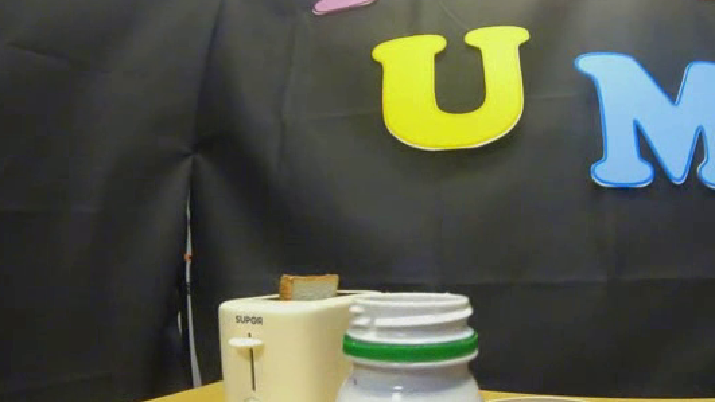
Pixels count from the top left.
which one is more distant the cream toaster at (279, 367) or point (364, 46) Point (364, 46) is farther.
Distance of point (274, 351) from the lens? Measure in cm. About 37 cm.
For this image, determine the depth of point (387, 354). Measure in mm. It's 108 mm away.
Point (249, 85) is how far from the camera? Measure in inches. The camera is 38 in from point (249, 85).
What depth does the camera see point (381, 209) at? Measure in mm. Its depth is about 794 mm.
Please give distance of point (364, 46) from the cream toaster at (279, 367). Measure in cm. ~79 cm
